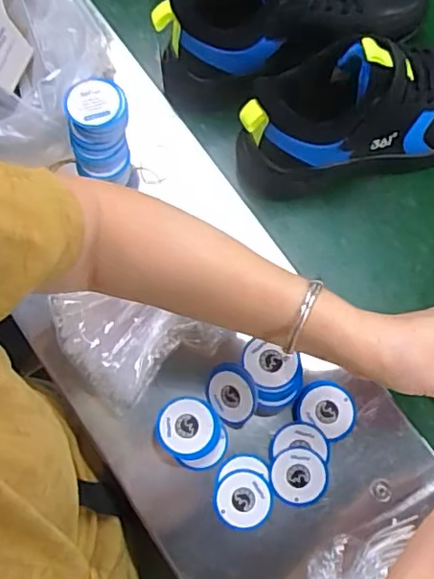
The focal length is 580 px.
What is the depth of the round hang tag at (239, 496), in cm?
48.8
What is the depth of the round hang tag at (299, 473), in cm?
48.9
